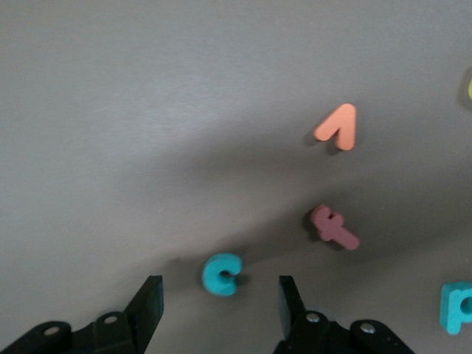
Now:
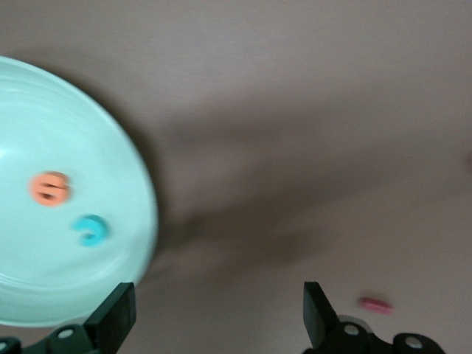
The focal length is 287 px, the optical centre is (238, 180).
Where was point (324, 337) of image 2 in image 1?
on the gripper
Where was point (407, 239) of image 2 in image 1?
[242, 332]
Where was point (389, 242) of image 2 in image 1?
[219, 337]
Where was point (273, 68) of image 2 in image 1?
[20, 135]
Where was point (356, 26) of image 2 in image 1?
[111, 78]
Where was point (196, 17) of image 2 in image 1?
out of view
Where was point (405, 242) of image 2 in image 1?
[240, 336]
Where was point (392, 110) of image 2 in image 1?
[181, 174]
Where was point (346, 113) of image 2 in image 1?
[122, 181]
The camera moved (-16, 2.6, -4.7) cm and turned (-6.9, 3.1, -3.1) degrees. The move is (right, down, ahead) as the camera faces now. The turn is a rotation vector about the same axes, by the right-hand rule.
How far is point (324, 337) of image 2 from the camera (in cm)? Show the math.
In image 1: it moves with the camera, so can't triangulate
Depth by eye ~ 11.3 cm
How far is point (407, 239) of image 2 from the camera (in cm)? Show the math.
In image 1: (242, 332)
Lens distortion: small
Corrected for the turn = (242, 332) rotated by (6.9, -3.1, 3.1) degrees = (220, 290)
Disparity in x = 220 - 407 = -187 px
Pixels from centre = 220 - 238 = -18 px
Depth = (focal length * move right - pixels from centre * move ahead) / disparity = (287 * (-16) - (-18) * (-4.7)) / (-187) = (-4592 - 84.6) / (-187) = -4676.6 / (-187) = 25.0 cm
